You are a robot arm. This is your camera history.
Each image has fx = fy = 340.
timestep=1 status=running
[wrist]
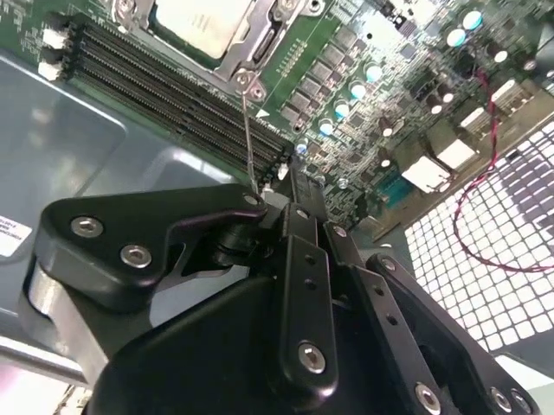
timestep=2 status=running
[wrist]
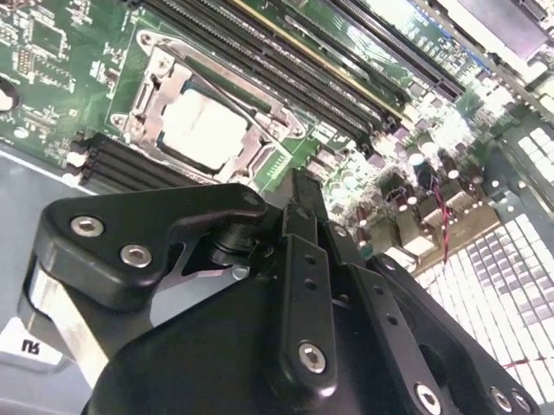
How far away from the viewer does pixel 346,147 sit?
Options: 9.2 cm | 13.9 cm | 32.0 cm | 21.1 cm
21.1 cm

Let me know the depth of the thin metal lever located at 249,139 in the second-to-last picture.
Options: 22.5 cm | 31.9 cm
22.5 cm

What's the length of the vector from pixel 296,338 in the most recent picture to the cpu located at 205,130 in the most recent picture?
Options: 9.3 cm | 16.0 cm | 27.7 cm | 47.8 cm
16.0 cm

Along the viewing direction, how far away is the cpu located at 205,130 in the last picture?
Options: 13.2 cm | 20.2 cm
20.2 cm

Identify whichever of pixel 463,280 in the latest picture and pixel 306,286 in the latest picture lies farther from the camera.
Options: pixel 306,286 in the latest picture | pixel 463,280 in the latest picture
pixel 463,280 in the latest picture

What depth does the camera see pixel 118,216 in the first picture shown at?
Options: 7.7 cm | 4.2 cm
7.7 cm

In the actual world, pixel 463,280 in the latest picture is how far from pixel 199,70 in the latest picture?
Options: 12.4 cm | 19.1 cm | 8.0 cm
19.1 cm

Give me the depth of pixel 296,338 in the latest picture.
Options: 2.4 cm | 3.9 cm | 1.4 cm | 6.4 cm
6.4 cm

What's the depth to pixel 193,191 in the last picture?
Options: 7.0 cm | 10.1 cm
10.1 cm

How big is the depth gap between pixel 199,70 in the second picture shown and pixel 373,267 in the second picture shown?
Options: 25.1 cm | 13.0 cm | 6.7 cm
6.7 cm

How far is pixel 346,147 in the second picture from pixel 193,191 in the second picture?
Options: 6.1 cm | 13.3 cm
13.3 cm

